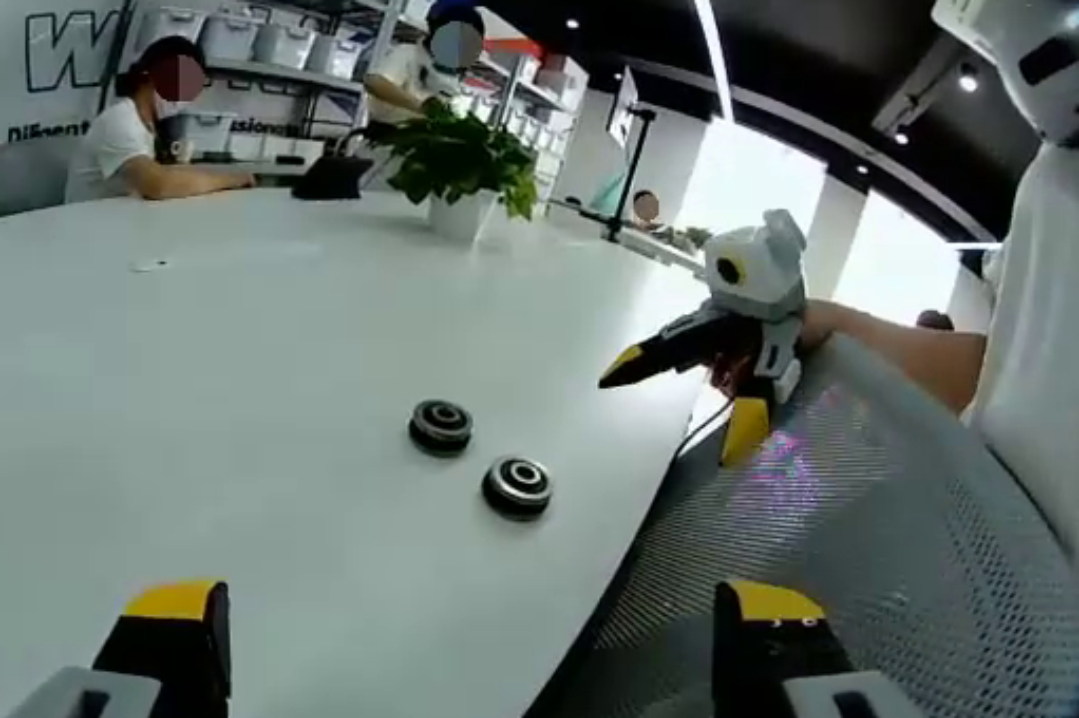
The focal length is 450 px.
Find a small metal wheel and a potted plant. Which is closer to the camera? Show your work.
Small metal wheel: at (514, 484), depth ≈ 26.6 cm
Potted plant: at (463, 165), depth ≈ 84.6 cm
Compare the depths: 26.6 < 84.6
Answer: small metal wheel
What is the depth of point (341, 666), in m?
0.151
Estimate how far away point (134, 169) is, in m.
0.699
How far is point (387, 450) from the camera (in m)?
0.284
